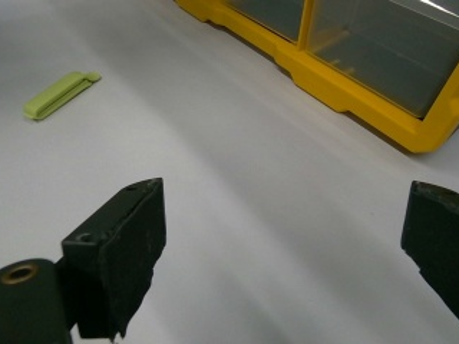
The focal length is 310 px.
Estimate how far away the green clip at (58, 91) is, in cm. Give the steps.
Real span ≈ 1.7 cm
Opposite edges: (53, 83), (66, 102)
Span in pixels = √((66 - 53)² + (102 - 83)²) = 23 px
Depth = focal length · real span / span in pixels = 310 · 1.7 / 23 = 22.9 cm
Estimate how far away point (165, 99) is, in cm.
25.9
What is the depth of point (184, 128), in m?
0.238
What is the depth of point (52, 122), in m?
0.238
